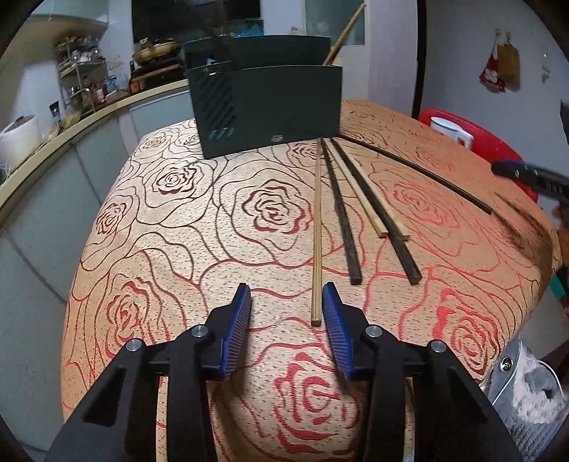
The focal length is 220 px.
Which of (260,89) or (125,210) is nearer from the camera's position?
(125,210)

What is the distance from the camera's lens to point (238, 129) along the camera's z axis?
269mm

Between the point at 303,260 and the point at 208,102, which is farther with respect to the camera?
the point at 208,102

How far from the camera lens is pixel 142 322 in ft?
0.376

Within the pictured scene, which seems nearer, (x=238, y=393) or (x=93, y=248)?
(x=238, y=393)

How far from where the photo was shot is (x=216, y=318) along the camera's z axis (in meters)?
0.083

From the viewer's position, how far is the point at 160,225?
0.602 ft

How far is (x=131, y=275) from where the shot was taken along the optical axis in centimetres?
14.2

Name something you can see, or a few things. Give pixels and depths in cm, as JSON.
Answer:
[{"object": "light chopstick", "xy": [316, 226], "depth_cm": 17.4}]

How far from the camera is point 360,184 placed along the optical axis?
0.216 meters

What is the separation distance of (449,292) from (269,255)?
0.132 m

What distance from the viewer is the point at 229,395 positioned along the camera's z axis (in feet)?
0.285

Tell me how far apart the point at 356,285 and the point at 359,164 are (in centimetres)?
16.6

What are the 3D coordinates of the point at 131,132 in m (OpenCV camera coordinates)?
(-0.791, -0.516, 0.881)

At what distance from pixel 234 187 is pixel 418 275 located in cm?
18.5

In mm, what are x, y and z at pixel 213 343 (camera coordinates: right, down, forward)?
(-25, 40, 69)

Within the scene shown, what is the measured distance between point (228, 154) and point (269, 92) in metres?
0.102

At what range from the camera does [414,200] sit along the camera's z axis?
0.197m
